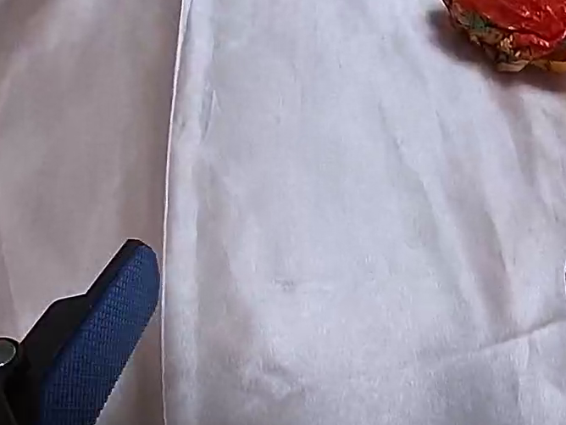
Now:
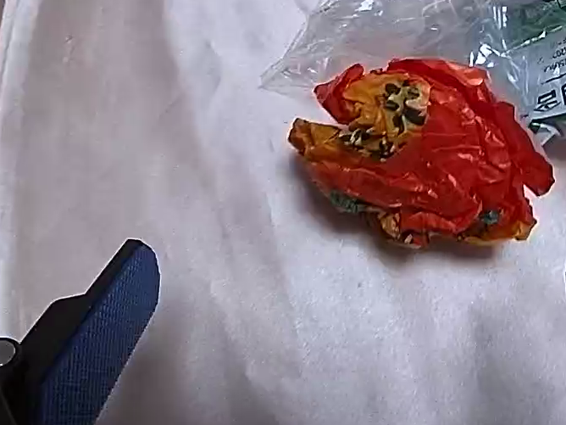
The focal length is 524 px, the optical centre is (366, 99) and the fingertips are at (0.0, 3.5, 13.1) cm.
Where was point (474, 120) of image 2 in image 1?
out of view
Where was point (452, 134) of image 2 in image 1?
out of view
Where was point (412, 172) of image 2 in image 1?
[523, 3]
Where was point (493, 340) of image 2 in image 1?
out of view
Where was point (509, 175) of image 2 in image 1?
out of view
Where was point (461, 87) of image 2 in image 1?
out of view
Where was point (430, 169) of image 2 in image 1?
[534, 2]
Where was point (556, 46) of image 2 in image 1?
out of view
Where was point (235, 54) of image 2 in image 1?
out of view
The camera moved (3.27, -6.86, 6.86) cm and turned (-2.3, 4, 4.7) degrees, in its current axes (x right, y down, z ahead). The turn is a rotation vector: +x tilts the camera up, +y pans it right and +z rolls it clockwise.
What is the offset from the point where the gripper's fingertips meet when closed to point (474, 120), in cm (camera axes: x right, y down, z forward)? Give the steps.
Match in image 1: out of view, so can't triangulate
Estimated depth: about 12.7 cm
Right of the camera = (x - centre x) * depth / focal length = (474 - 366) * 12.7 / 524 = 2.6 cm
Down from the camera = (y - centre y) * depth / focal length = (120 - 99) * 12.7 / 524 = 0.5 cm
From the fingertips = (right, down, depth) - fingertips = (2.6, 0.5, 12.7) - (0.0, 3.5, 13.1) = (2.6, -3.0, -0.4) cm
Between the fingers? no
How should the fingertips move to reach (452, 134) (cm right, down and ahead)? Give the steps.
Match in image 1: out of view, so can't triangulate
Estimated depth: about 12.7 cm
Right of the camera = (x - centre x) * depth / focal length = (452 - 366) * 12.7 / 524 = 2.1 cm
Down from the camera = (y - centre y) * depth / focal length = (134 - 99) * 12.7 / 524 = 0.8 cm
From the fingertips = (right, down, depth) - fingertips = (2.1, 0.8, 12.7) - (0.0, 3.5, 13.1) = (2.1, -2.7, -0.4) cm
Between the fingers? no
